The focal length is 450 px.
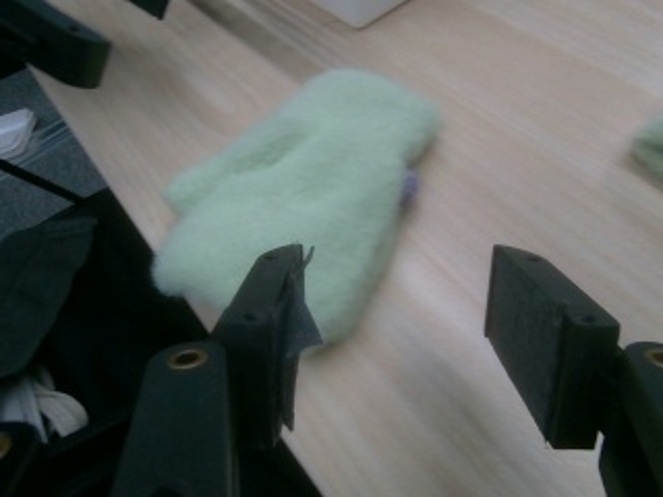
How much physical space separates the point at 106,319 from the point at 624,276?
254 millimetres

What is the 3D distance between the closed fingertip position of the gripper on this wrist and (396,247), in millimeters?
49

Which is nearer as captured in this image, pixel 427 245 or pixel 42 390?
pixel 427 245

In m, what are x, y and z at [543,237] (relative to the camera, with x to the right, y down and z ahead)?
(0.073, -0.004, 0.151)

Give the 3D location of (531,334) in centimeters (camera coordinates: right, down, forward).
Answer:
(3.6, 1.5, 7.9)

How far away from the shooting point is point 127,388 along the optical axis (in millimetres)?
241

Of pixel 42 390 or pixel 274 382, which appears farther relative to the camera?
pixel 42 390

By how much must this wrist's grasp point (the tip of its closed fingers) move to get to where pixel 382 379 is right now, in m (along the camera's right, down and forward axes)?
(0.001, 0.034, 0.025)

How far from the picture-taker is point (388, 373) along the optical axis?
0.138 metres

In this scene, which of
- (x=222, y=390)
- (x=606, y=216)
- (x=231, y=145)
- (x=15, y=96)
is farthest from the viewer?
(x=15, y=96)

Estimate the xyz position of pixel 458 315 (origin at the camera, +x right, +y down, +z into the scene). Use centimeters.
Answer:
(4.1, 2.2, 14.3)

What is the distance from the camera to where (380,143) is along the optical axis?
159 mm

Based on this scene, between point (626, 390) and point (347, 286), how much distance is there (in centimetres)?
8.5

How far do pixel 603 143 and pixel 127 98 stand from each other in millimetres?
219

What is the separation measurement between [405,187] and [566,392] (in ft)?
0.316

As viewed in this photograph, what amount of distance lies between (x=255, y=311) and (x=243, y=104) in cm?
16.2

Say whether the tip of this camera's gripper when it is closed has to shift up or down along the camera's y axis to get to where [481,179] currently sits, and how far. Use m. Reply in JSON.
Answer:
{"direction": "up", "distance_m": 0.033}

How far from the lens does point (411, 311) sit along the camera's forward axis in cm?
14.6

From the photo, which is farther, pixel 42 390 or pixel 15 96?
pixel 15 96

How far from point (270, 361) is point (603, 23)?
8.75 inches

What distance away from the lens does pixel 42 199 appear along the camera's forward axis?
111.3cm

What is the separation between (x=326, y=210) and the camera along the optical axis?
0.487ft

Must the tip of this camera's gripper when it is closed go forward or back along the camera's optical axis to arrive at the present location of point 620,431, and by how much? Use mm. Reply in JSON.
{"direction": "back", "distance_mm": 47}

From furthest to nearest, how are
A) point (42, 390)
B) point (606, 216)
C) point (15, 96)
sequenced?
1. point (15, 96)
2. point (42, 390)
3. point (606, 216)

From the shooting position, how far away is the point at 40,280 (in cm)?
27.4

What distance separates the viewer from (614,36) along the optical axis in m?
0.194

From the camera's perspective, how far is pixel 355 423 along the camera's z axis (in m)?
0.132
